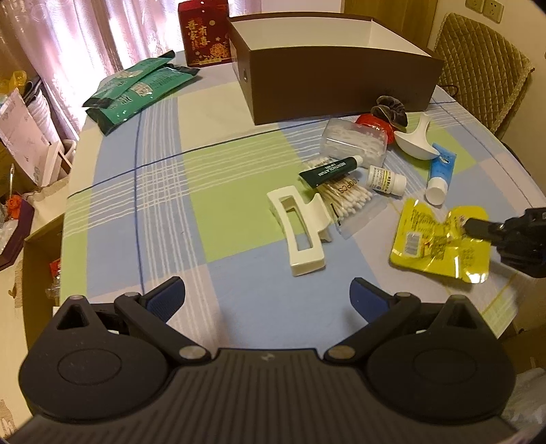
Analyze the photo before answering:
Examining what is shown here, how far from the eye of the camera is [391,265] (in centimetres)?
23.0

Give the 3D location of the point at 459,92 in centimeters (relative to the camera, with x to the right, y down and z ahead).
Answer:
(74.3, -48.5, 68.3)

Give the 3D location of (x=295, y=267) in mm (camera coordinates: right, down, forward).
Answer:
(25, 44, 218)

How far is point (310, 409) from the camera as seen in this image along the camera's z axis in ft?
0.13

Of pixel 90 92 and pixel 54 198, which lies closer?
pixel 54 198

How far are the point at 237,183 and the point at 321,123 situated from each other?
0.17 metres

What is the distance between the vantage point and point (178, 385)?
0.05 metres

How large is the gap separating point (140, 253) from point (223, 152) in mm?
169

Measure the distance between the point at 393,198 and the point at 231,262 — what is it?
19.9 cm

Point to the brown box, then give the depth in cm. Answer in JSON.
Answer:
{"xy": [338, 82], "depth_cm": 31.7}

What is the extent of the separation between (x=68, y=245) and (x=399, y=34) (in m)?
0.68

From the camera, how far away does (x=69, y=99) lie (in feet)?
3.54

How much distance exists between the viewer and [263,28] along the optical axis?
41.8cm

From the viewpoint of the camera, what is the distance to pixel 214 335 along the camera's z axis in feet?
0.66

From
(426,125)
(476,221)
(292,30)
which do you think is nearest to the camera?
(476,221)

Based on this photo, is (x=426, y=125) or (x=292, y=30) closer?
(x=426, y=125)

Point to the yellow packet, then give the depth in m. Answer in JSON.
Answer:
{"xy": [440, 241], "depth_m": 0.208}

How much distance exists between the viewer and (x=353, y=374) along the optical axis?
5.0cm

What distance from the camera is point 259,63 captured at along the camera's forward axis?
0.27 metres
